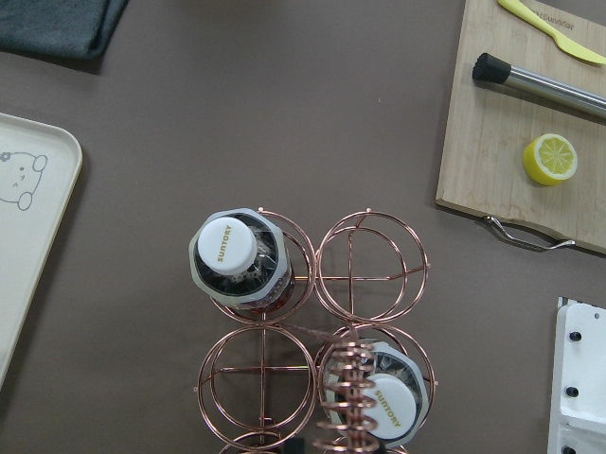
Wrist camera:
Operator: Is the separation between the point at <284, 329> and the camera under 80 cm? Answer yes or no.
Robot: Yes.
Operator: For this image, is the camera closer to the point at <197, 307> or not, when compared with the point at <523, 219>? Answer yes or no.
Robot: Yes.
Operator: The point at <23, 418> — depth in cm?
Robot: 38.7 cm.
